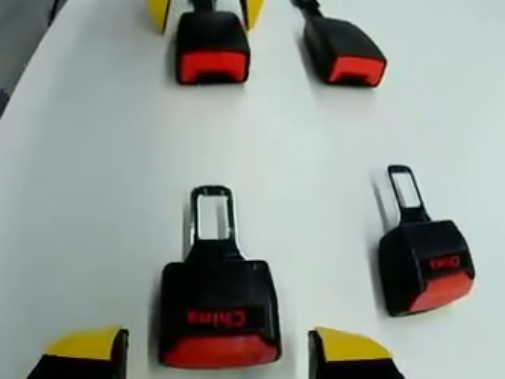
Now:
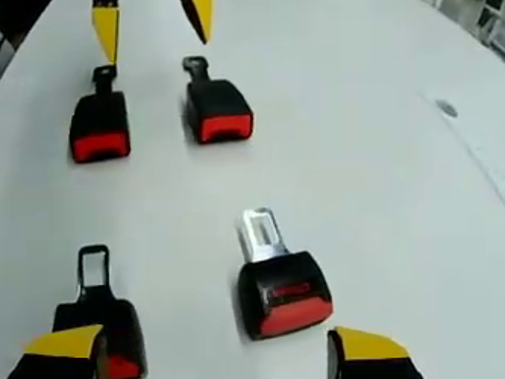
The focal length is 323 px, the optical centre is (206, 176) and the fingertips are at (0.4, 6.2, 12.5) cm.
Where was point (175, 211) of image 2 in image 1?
[304, 155]
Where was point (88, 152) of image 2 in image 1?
[196, 72]
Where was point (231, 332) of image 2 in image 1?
[368, 305]
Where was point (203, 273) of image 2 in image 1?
[340, 233]
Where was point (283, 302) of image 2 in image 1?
[437, 275]
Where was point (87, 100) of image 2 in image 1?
[191, 16]
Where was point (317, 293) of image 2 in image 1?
[465, 269]
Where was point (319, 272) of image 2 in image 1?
[465, 246]
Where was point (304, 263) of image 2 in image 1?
[449, 233]
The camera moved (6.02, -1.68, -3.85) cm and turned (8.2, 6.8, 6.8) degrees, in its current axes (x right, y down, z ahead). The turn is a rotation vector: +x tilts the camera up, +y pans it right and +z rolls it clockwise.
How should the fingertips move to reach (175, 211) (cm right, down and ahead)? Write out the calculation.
Same point in image 1: (304, 155)
Lens distortion: small
Without the rotation = (304, 155) rotated by (-8.2, -6.8, -6.8) degrees = (263, 192)
Parallax in x = 263 - 175 = 88 px
Pixels from centre = 263 - 206 = 57 px
Depth = (focal length * move right - pixels from centre * move ahead) / parallax = (323 * 6.02 - 57 * (-3.85)) / 88 = (1944.46 - (-219.45)) / 88 = 2163.91 / 88 = 24.6 cm
Right of the camera = (x - centre x) * depth / focal length = (175 - 206) * 24.6 / 323 = -2.4 cm
Down from the camera = (y - centre y) * depth / focal length = (211 - 176) * 24.6 / 323 = 2.7 cm
From the fingertips = (right, down, depth) - fingertips = (-2.4, 2.7, 24.6) - (0.4, 6.2, 12.5) = (-2.8, -3.5, 12.1) cm
If I closed now, would that point be between the fingertips? no
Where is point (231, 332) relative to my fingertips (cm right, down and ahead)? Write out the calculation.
Same point in image 1: (368, 305)
Lens distortion: too large to triangulate
Depth by eye ≈ 18.1 cm
Right of the camera ≈ 1.5 cm
Down from the camera ≈ 9.6 cm
From the fingertips = (right, down, depth) - fingertips = (1.5, 9.6, 18.1) - (0.4, 6.2, 12.5) = (1.1, 3.4, 5.6) cm
If I closed now, would that point be between the fingertips? no
